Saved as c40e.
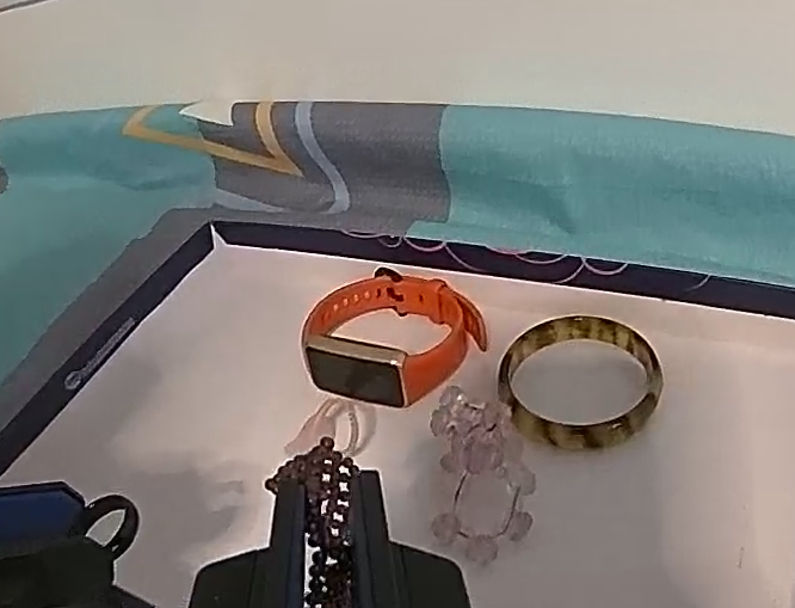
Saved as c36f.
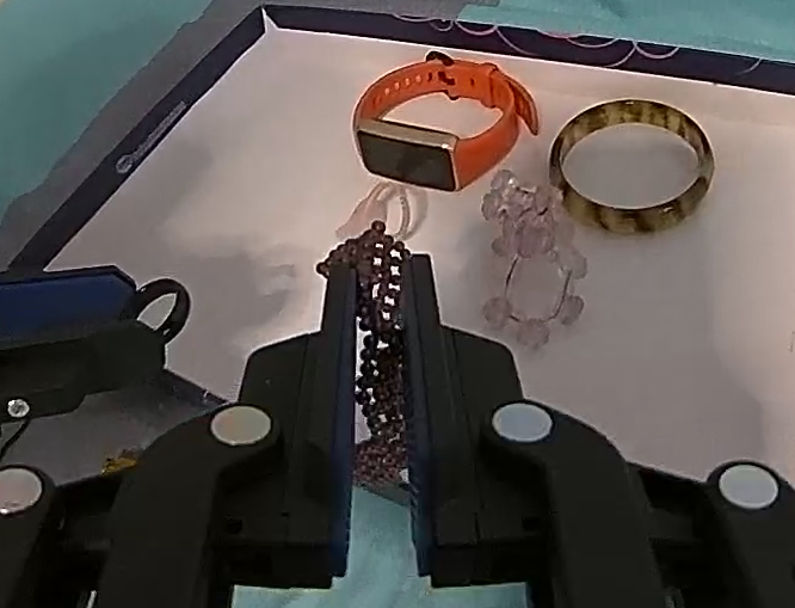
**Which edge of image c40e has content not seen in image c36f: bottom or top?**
top

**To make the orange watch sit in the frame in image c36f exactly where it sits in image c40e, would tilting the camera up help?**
yes

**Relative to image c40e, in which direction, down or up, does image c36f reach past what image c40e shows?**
down

